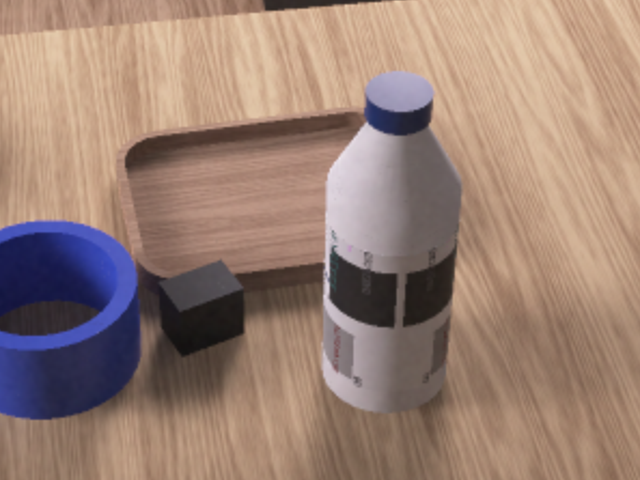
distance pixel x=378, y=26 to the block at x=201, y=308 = 30.9 centimetres
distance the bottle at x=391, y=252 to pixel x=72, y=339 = 15.9 centimetres
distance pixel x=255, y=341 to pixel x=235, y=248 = 6.9 centimetres
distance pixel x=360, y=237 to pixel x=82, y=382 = 15.9 centimetres
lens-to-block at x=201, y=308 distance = 87.3 centimetres
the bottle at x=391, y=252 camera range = 79.2 centimetres
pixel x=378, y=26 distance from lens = 111.3 centimetres
